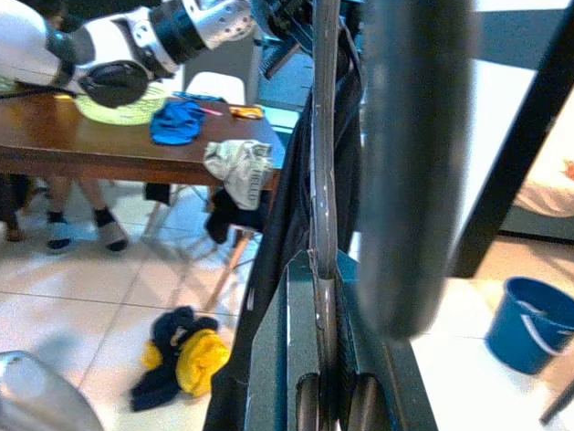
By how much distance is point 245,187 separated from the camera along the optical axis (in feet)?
3.059

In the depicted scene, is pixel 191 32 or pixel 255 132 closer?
pixel 191 32

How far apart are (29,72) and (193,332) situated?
0.993 m

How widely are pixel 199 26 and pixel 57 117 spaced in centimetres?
78.9

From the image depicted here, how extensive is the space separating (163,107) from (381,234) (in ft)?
3.442

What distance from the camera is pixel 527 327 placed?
1.219 metres

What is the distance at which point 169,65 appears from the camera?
38.9cm

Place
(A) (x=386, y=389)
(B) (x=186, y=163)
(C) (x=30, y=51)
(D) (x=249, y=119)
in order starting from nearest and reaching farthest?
(A) (x=386, y=389) < (C) (x=30, y=51) < (B) (x=186, y=163) < (D) (x=249, y=119)

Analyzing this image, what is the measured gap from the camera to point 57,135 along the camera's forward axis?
893 millimetres

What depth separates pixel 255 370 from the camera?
0.069 metres

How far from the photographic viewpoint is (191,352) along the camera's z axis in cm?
111.3

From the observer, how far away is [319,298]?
3.30 inches

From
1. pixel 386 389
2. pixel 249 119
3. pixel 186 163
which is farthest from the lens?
pixel 249 119

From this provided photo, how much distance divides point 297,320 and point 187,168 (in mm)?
868

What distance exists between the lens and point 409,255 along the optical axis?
7.9 centimetres

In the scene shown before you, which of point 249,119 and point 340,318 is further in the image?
point 249,119

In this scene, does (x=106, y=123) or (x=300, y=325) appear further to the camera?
(x=106, y=123)

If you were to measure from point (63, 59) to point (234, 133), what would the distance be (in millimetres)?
751

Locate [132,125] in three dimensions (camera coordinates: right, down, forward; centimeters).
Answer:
(-42.4, -24.7, 100.7)

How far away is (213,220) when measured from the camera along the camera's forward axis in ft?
3.874

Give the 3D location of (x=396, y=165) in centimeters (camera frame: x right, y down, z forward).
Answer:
(2.3, -1.0, 7.6)

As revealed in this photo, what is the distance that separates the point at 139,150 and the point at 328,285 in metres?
0.916

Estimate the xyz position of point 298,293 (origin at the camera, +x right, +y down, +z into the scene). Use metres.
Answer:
(0.003, 0.018, 0.083)
